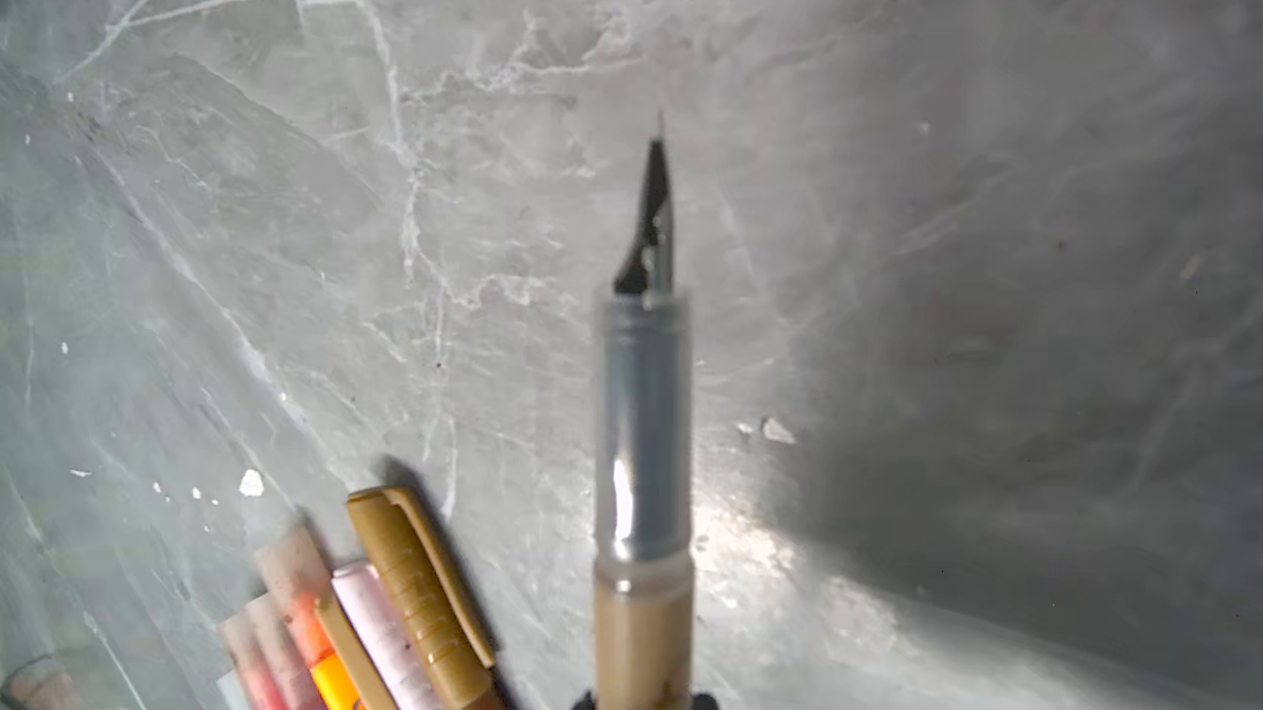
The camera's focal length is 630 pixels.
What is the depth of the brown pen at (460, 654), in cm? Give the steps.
Real span ≈ 1.7 cm
Endpoints: (426, 672), (488, 641)
Span in the image = √((488 - 426)² + (672 - 641)²) = 69 px
Distance from the camera = focal length · real span / span in the image = 630 · 1.7 / 69 = 15.5 cm
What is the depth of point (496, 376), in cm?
14.7
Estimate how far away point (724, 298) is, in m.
0.117
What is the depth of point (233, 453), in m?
0.207
